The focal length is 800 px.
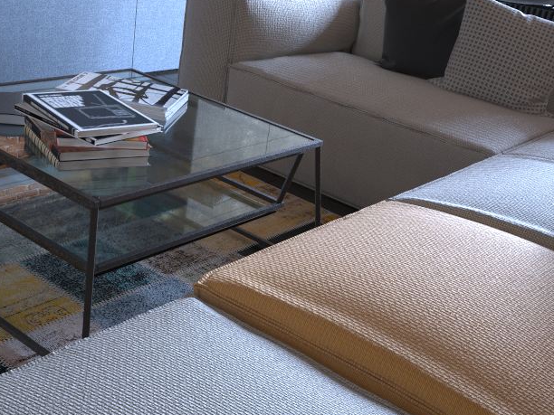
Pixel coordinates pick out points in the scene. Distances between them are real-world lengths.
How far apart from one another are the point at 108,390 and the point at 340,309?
1.44ft

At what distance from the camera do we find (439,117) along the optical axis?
8.70 ft

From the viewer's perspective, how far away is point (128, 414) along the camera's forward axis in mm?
1029

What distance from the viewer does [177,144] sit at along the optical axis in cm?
196

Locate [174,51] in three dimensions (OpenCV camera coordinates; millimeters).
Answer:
(-530, -804, 4167)

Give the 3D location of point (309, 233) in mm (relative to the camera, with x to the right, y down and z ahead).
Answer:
(69, 56, 1708)

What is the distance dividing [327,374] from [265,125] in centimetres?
108

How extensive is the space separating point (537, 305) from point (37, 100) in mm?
1141

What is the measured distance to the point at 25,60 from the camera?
3492 mm

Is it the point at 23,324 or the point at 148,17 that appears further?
the point at 148,17

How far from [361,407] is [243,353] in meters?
0.20

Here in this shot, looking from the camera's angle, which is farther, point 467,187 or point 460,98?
point 460,98

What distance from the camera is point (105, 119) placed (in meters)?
1.74

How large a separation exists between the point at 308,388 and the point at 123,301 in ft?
3.11

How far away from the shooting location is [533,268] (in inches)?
61.4

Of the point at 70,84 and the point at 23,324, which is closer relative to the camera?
the point at 23,324

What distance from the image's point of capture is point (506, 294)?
1440mm

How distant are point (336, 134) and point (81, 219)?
1086 millimetres

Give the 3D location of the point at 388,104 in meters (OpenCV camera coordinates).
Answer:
(0.38, -0.35, 2.72)

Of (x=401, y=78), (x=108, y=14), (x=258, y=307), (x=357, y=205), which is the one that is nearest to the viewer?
(x=258, y=307)

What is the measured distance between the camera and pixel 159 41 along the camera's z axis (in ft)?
13.3

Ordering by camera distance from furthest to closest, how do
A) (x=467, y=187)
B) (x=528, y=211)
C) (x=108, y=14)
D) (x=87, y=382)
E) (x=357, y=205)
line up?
(x=108, y=14) → (x=357, y=205) → (x=467, y=187) → (x=528, y=211) → (x=87, y=382)

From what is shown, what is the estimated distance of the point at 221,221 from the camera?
79.7 inches
